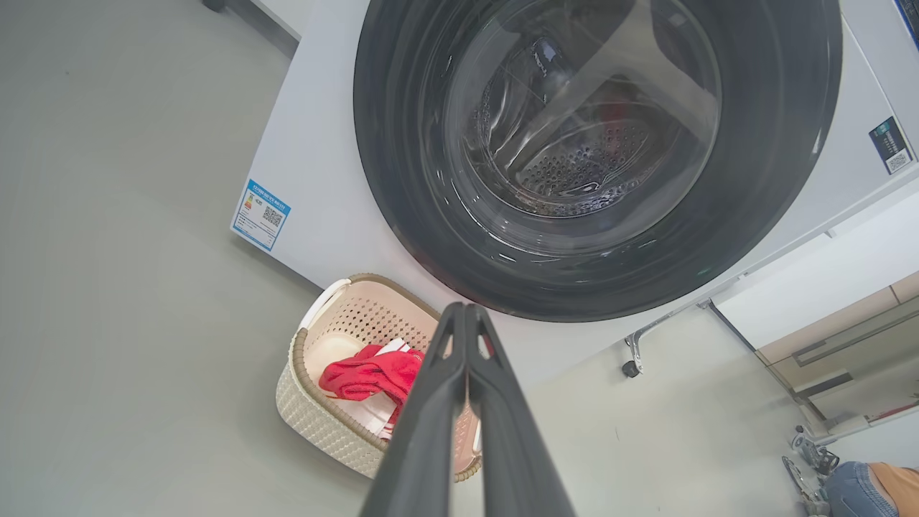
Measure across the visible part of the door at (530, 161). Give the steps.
Physical size ≈ 44.4 cm
Opposite edges: (362, 161), (816, 161)
Size in the image = 816 − 362 = 454 px
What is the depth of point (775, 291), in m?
2.752
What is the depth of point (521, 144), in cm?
42.5
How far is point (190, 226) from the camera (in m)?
0.517
